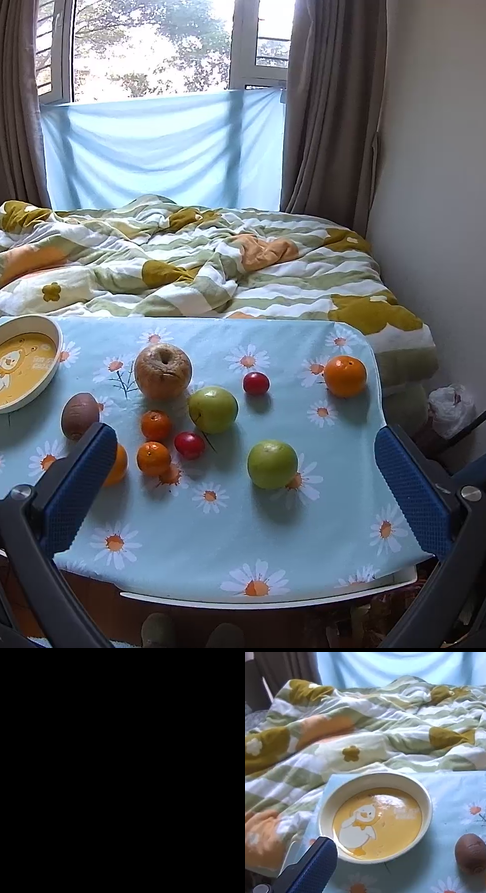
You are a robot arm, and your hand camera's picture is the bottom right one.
- How far does the camera sit from the kiwi near (472, 854) in millimetres?
- 286 mm
- Range to the point at (259, 759) in millimetres?
- 929 mm
- Please report the distance between the lens and the bowl near (376, 818). I need it in millimetres.
- 417 mm
- How far do you reckon the kiwi near (472, 854) is from the point at (436, 705) in millimetres?
- 993 mm
